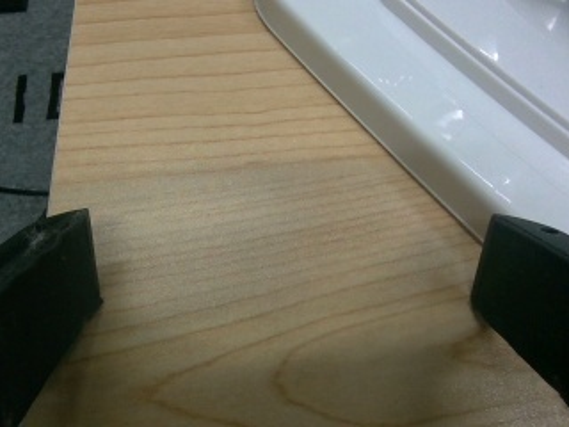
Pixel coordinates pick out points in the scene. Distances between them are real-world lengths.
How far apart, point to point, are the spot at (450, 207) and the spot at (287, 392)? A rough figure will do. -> 0.07 m
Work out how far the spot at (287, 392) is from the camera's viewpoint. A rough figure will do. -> 0.09 m
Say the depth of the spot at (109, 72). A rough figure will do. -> 0.13 m
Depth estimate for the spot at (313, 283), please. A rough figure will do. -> 0.10 m
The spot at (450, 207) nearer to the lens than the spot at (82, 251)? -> no
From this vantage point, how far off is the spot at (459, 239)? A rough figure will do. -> 0.11 m
